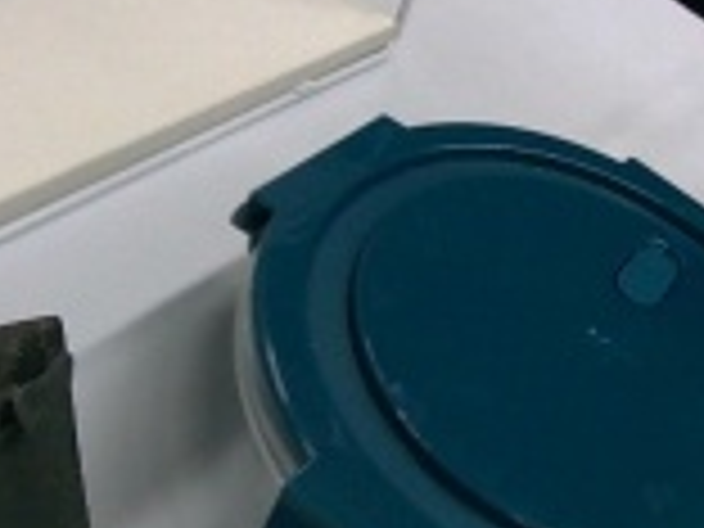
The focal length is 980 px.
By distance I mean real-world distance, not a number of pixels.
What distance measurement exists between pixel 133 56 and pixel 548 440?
0.205m

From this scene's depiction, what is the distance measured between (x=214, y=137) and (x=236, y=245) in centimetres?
4.7

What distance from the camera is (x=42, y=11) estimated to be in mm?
332

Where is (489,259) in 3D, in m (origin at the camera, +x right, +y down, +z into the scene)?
(0.031, -0.001, 0.216)

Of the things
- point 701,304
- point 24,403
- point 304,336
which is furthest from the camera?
point 701,304

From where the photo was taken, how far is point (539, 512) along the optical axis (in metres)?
0.172

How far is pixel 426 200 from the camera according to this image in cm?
22.6

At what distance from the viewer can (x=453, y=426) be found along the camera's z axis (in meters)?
0.180

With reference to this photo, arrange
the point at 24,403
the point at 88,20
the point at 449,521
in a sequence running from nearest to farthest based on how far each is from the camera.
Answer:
the point at 24,403, the point at 449,521, the point at 88,20

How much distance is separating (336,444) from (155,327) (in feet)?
0.364

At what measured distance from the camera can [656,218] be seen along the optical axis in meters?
0.248

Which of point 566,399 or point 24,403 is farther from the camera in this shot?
point 566,399

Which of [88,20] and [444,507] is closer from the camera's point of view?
[444,507]

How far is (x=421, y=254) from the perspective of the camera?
212mm

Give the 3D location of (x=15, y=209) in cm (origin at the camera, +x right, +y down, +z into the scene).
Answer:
(-9.0, -1.4, 27.8)

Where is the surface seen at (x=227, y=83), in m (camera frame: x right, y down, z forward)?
(-0.039, -0.059, 0.332)

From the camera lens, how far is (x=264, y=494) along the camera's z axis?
24.3cm

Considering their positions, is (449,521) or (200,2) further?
(200,2)

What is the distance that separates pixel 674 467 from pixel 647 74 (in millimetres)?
301

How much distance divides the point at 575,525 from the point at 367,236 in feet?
0.249

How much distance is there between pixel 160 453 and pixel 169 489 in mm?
10

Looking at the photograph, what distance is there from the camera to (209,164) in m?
0.324

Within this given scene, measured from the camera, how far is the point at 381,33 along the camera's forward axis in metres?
0.384
